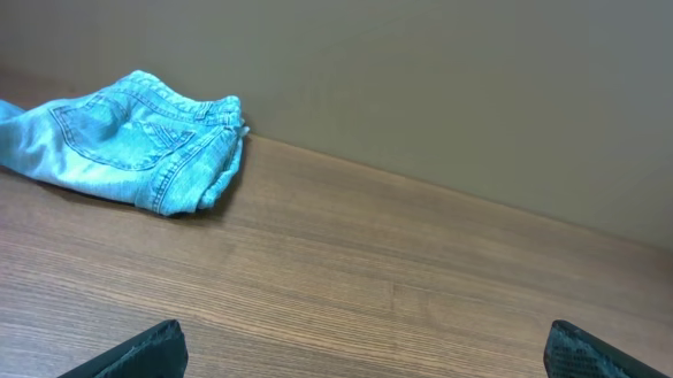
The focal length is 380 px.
Current distance from fingertips to the blue garment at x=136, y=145 in millimeters? Answer in a sentence.
=> The blue garment is located 436 millimetres from the end effector's fingertips.
